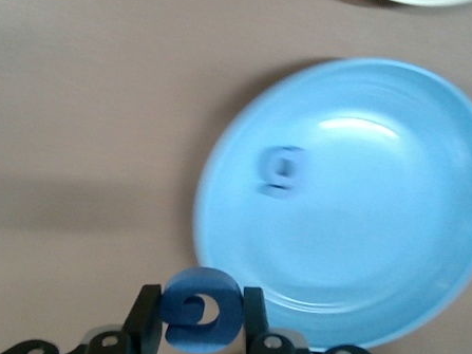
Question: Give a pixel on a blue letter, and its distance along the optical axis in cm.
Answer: (200, 310), 14.8 centimetres

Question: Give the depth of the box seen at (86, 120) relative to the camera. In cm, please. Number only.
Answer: Not in view

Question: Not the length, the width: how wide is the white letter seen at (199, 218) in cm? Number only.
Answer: Not in the image

